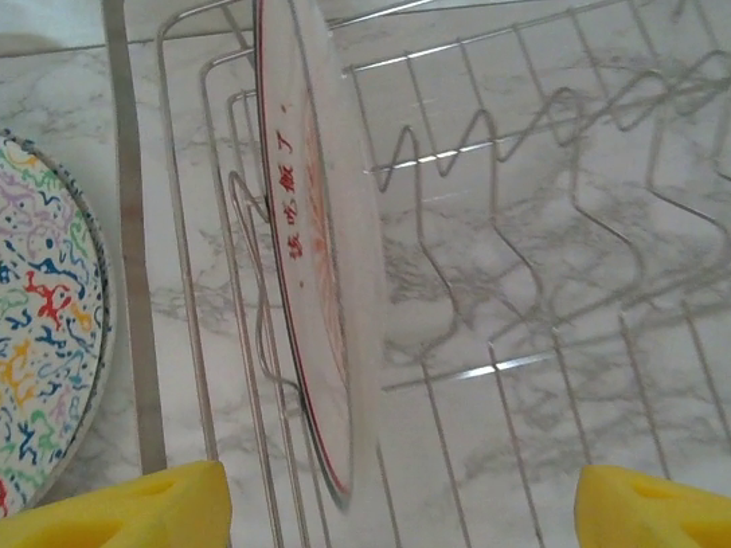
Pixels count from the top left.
Does the rack at (668, 188) appear on the left or right relative to the tool tip? -> right
How far do you have to raise or lower the gripper, in its own frame, to point straight at the rack at (668, 188)? -> up: 0.3 cm
how far till the fingertips are even with the rack at (668, 188) -> 20.7 cm
